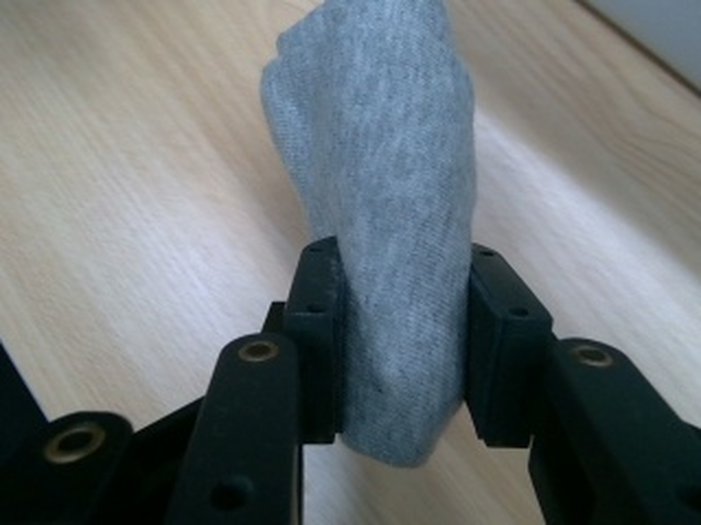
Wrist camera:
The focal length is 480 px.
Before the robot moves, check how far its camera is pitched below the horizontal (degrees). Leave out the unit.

78

